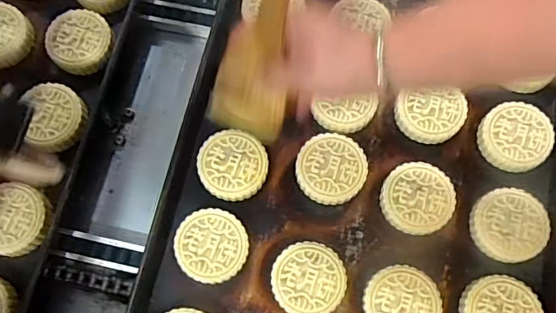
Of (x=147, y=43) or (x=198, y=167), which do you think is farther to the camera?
(x=147, y=43)

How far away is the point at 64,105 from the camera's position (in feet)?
1.74

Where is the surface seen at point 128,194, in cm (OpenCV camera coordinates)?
(-16.5, 4.3, 55.5)

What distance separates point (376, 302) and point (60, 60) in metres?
0.42

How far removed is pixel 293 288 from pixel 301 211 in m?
0.09

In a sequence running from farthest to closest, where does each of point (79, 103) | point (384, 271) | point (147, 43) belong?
point (147, 43)
point (79, 103)
point (384, 271)

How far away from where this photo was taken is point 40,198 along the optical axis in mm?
511

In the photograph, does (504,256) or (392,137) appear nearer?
(504,256)

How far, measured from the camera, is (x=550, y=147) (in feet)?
1.69

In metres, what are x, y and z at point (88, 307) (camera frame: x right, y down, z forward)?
(-0.197, 0.158, 0.524)

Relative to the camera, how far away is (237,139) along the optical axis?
1.701ft

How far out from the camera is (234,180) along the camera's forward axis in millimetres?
507

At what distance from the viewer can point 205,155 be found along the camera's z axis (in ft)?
1.69

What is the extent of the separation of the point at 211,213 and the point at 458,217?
0.25 m

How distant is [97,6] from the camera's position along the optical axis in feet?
1.90

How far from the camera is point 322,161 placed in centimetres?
51.3

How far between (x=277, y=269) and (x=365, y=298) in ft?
0.29

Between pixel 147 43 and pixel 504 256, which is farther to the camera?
pixel 147 43

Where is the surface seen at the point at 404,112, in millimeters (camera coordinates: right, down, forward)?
(133, -46, 528)

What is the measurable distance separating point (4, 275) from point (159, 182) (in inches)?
6.99

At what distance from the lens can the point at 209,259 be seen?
1.589 ft

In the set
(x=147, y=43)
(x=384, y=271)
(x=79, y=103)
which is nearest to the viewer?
(x=384, y=271)

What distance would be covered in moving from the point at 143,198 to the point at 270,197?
14.2 centimetres
